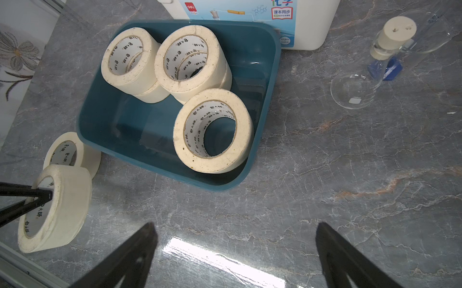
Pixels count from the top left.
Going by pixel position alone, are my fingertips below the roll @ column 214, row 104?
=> Yes.
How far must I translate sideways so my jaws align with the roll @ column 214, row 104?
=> 3.2 centimeters to the left.
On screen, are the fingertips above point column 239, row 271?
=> Yes.
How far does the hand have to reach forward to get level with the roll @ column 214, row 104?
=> 18.1 centimeters.
